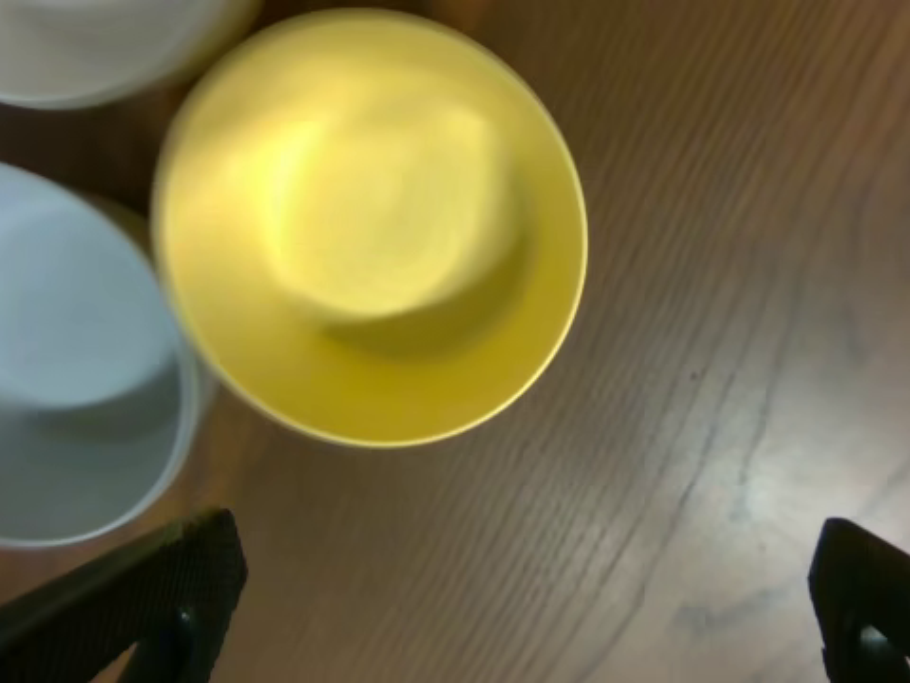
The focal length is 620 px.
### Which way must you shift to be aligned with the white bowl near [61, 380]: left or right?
left

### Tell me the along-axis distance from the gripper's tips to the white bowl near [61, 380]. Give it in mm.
125 mm

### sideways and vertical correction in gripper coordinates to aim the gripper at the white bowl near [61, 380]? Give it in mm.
left by 169 mm, down by 36 mm

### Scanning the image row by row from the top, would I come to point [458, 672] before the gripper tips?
no

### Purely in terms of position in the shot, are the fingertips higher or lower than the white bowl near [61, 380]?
lower

